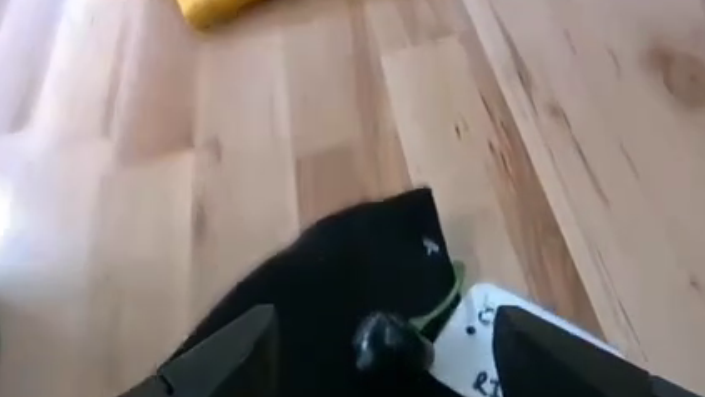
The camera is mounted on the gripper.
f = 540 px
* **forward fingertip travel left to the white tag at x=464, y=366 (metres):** 0.040
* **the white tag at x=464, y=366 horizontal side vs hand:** right
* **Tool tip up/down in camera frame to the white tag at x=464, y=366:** down
